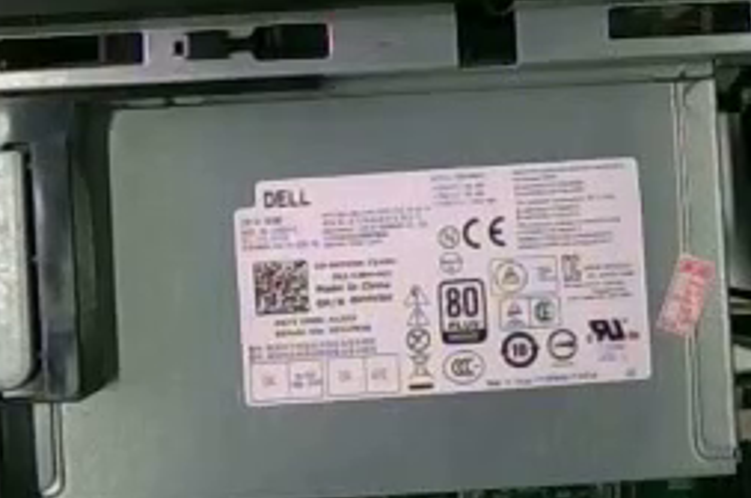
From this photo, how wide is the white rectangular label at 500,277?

Approximately 4 centimetres.

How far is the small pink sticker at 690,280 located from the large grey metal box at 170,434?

Around 10 centimetres.

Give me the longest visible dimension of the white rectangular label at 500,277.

around 8 centimetres

